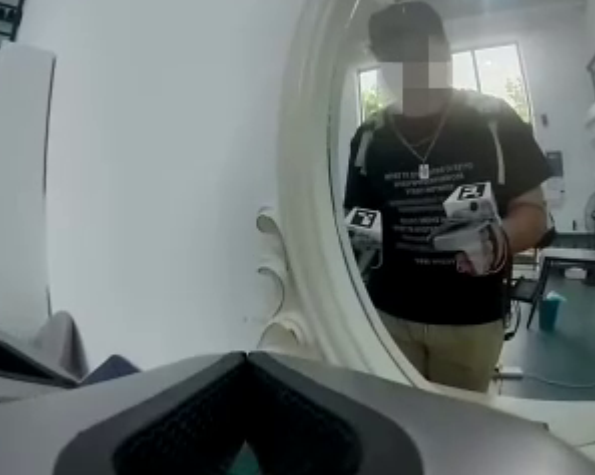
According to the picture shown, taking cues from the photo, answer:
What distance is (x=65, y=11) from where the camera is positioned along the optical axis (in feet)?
2.84

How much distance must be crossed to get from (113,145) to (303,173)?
0.54 meters

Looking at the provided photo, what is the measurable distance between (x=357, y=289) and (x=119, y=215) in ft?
1.79

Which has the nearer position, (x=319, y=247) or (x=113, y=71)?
(x=319, y=247)

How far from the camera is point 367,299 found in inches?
12.50

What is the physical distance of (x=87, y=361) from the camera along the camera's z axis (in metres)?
0.80

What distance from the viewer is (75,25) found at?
30.40 inches

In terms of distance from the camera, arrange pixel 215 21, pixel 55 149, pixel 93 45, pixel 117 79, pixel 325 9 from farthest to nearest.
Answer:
1. pixel 55 149
2. pixel 93 45
3. pixel 117 79
4. pixel 215 21
5. pixel 325 9

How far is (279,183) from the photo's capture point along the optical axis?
1.076 ft

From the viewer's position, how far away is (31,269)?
95.4 centimetres

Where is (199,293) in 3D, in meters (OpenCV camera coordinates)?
(-0.156, 0.093, 0.470)

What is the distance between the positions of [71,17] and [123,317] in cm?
118.2

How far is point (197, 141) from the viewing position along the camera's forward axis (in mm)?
443

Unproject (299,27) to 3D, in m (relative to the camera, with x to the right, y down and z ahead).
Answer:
(0.008, -0.235, 0.293)

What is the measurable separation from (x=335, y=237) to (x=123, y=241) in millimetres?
505

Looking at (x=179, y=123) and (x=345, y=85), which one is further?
(x=179, y=123)

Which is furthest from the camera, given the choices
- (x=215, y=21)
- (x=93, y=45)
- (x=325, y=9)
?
(x=93, y=45)

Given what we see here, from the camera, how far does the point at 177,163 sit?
47.4 centimetres

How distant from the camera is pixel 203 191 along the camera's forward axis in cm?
44.5

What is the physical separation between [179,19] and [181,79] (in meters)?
0.13

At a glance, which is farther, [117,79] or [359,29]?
[117,79]

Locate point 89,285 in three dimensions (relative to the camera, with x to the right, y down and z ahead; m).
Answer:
(-0.573, 0.148, 0.726)

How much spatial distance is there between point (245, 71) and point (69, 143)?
775mm
